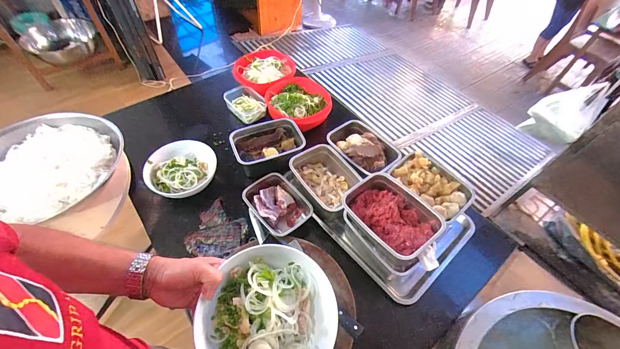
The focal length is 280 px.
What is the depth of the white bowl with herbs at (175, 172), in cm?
83.5
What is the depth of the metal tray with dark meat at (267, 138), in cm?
90.3
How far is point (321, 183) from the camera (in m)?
0.801
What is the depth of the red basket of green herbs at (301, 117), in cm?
102.7
